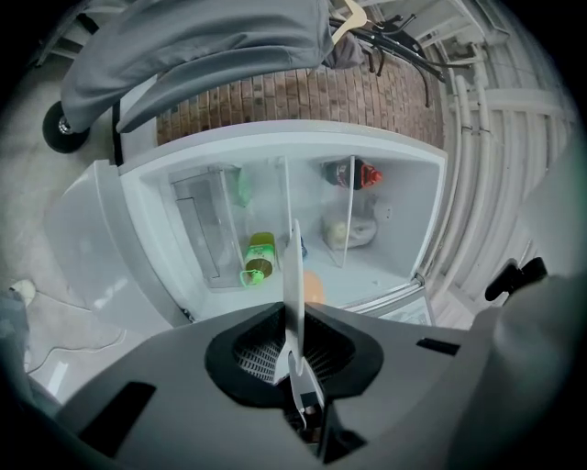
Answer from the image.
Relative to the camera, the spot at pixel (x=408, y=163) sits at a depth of 355 mm.
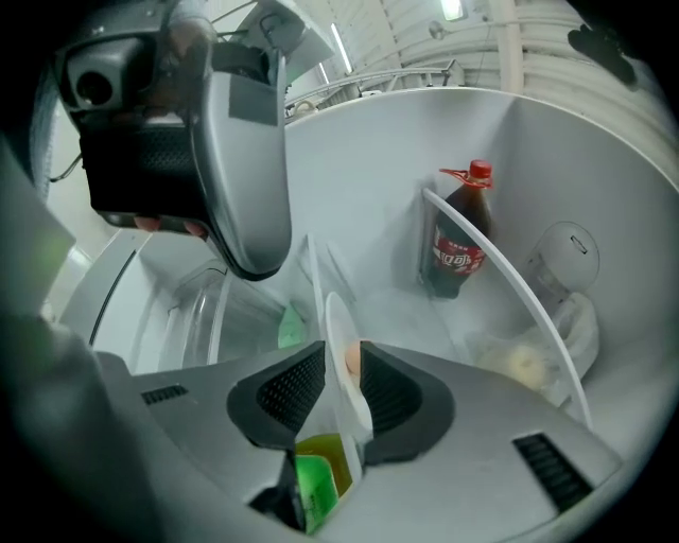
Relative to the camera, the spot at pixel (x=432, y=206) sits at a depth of 249 mm.
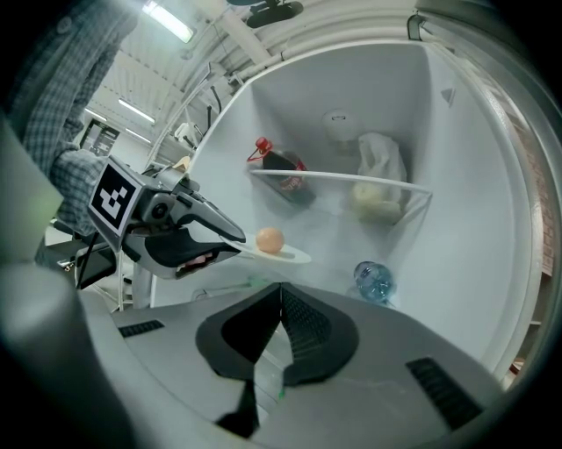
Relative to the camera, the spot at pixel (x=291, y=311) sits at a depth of 88 mm.
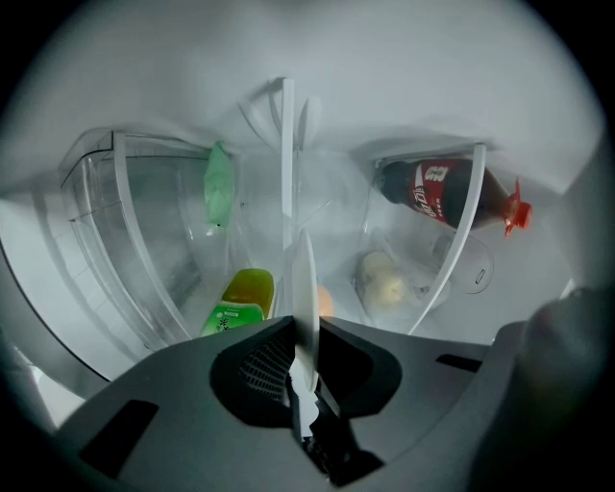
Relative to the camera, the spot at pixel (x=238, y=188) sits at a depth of 350 mm.
